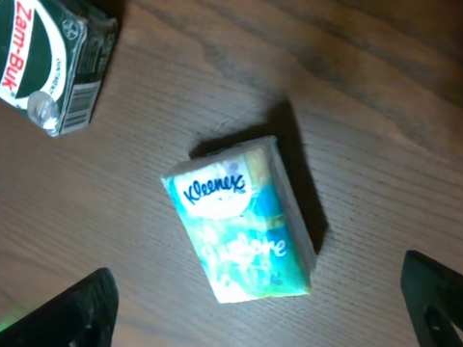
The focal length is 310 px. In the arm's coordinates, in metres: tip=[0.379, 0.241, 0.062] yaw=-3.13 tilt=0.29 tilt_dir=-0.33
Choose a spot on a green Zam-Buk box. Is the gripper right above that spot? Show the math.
Green Zam-Buk box: at (35, 58)
Spot straight below the gripper: (275, 224)
Error right in the image ≈ -0.115 m
Error up in the image ≈ 0.066 m
Image right, in the arm's axes = (cos(yaw), sin(yaw)) = (cos(-3.13), sin(-3.13)) = (-1.000, -0.012)
Image up, in the arm's axes = (-sin(yaw), cos(yaw)) = (0.012, -1.000)
Move = error right × image right + error up × image up = -0.115 × (-1.000, -0.012) + 0.066 × (0.012, -1.000) = (0.116, -0.065) m
Target = tip + move = (0.379, 0.241) + (0.116, -0.065) = (0.495, 0.176) m
Distance to move = √(0.116² + (-0.065)²) = 0.133 m
Lined up (within 0.02 m)? 0.133 ≥ 0.02, so no
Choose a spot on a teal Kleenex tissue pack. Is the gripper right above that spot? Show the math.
Teal Kleenex tissue pack: at (239, 221)
Spot straight below the gripper: (275, 224)
Error right in the image ≈ -0.015 m
Error up in the image ≈ 0.000 m
Image right, in the arm's axes = (cos(yaw), sin(yaw)) = (cos(-3.13), sin(-3.13)) = (-1.000, -0.012)
Image up, in the arm's axes = (-sin(yaw), cos(yaw)) = (0.012, -1.000)
Move = error right × image right + error up × image up = -0.015 × (-1.000, -0.012) + 0.000 × (0.012, -1.000) = (0.015, 0.000) m
Target = tip + move = (0.379, 0.241) + (0.015, 0.000) = (0.394, 0.241) m
Distance to move = √(0.015² + 0.000²) = 0.015 m
Lined up (within 0.02 m)? 0.015 < 0.02, so yes
